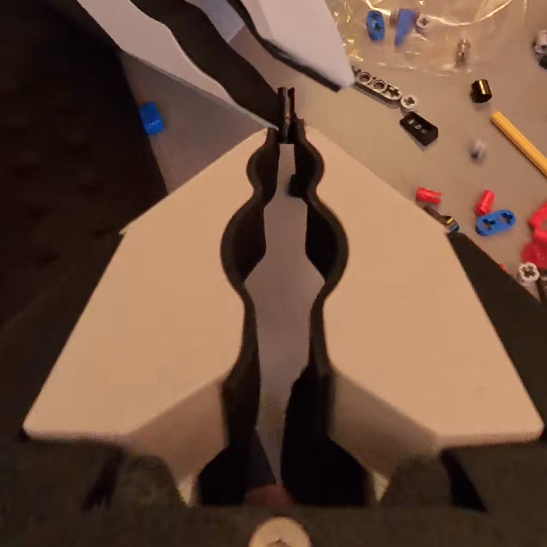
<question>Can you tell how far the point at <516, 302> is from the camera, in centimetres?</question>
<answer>8.3</answer>
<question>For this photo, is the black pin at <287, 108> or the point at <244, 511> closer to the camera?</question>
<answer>point at <244, 511></answer>
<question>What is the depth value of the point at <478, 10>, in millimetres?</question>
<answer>233</answer>
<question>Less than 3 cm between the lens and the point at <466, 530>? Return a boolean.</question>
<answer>false</answer>
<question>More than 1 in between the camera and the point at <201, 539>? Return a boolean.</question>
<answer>true</answer>
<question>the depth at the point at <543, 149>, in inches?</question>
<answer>8.5</answer>
